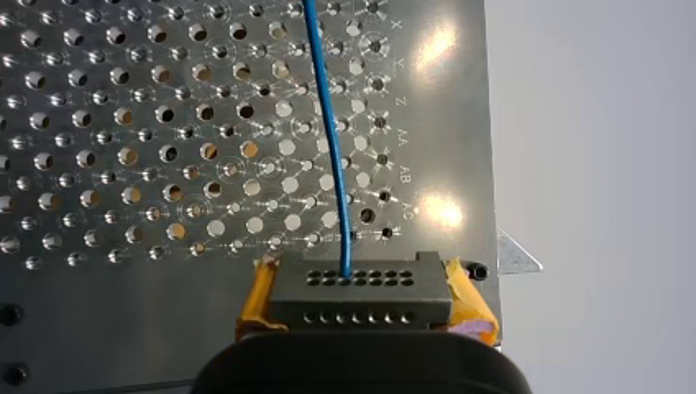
* **pixel (467, 242) depth (centimeters):** 27.5
* **pixel (467, 242) ↔ pixel (565, 179) distance (centimeters):** 8.1
* **which farther pixel (273, 137) or pixel (565, 179):** pixel (565, 179)
* **pixel (514, 253) range from camera (centimeters):** 29.5
* **pixel (539, 261) camera distance (centimeters):** 30.4
